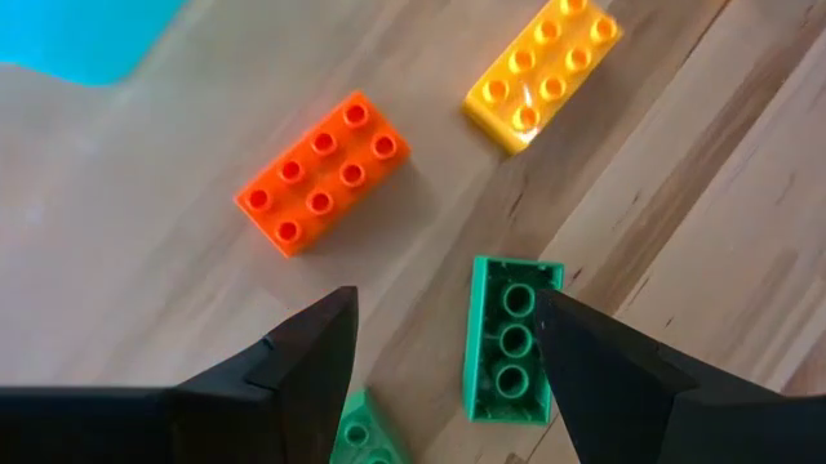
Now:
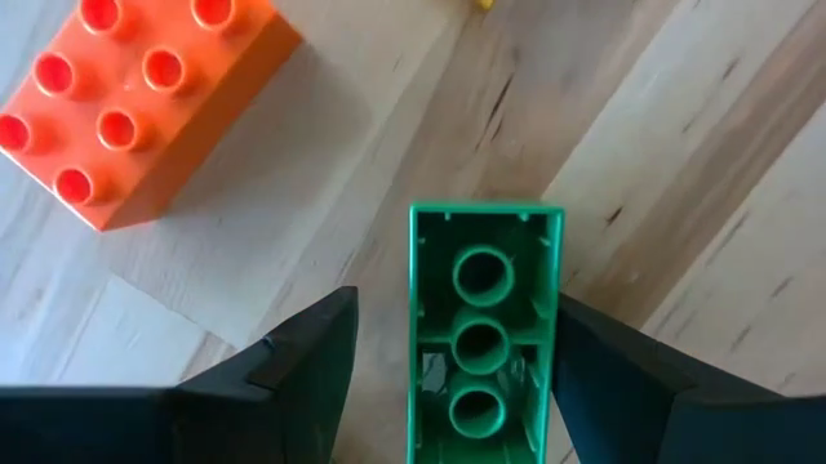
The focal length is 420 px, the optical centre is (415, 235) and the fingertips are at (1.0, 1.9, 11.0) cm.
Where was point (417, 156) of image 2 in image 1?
[467, 232]
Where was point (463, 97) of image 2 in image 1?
[496, 200]
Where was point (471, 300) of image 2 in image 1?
[512, 313]
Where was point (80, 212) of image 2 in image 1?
[283, 246]
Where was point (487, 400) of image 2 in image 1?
[517, 373]
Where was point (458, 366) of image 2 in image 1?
[503, 352]
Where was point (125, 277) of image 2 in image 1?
[271, 290]
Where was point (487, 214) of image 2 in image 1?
[523, 265]
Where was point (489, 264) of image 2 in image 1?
[522, 293]
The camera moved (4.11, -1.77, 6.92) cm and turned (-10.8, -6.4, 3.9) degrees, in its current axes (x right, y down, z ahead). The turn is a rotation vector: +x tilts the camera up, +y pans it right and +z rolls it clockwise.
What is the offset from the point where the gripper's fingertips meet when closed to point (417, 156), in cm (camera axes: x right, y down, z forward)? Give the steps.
Match in image 1: (467, 232)
Lens distortion: small
With the camera's turn undone = (467, 232) rotated by (10.8, 6.4, -3.9) degrees = (514, 145)
Parallax in x = 514 − 417 = 97 px
Pixels from centre = 514 − 415 = 99 px
Depth = (focal length × move right − pixels from centre × move ahead) / parallax = (420 × 4.11 − 99 × 6.92) / 97 = (1726.2 − 685.08) / 97 = 1041.12 / 97 = 10.7 cm
Right of the camera = (x − centre x) × depth / focal length = (417 − 415) × 10.7 / 420 = 0.1 cm
Down from the camera = (y − centre y) × depth / focal length = (156 − 235) × 10.7 / 420 = -2.0 cm
From the fingertips = (right, down, depth) − fingertips = (0.1, -2.0, 10.7) − (1.0, 1.9, 11.0) = (-0.9, -3.9, -0.3) cm
Is that point where the fingertips would close? no
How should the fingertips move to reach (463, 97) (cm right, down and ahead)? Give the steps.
Match in image 1: (496, 200)
Lens distortion: small
With the camera's turn undone = (496, 200) rotated by (10.8, 6.4, -3.9) degrees = (544, 108)
Parallax in x = 544 − 463 = 81 px
Pixels from centre = 544 − 415 = 129 px
Depth = (focal length × move right − pixels from centre × move ahead) / parallax = (420 × 4.11 − 129 × 6.92) / 81 = (1726.2 − 892.68) / 81 = 833.52 / 81 = 10.3 cm
Right of the camera = (x − centre x) × depth / focal length = (463 − 415) × 10.3 / 420 = 1.2 cm
Down from the camera = (y − centre y) × depth / focal length = (97 − 235) × 10.3 / 420 = -3.4 cm
From the fingertips = (right, down, depth) − fingertips = (1.2, -3.4, 10.3) − (1.0, 1.9, 11.0) = (0.2, -5.3, -0.7) cm
Is that point where the fingertips would close? no
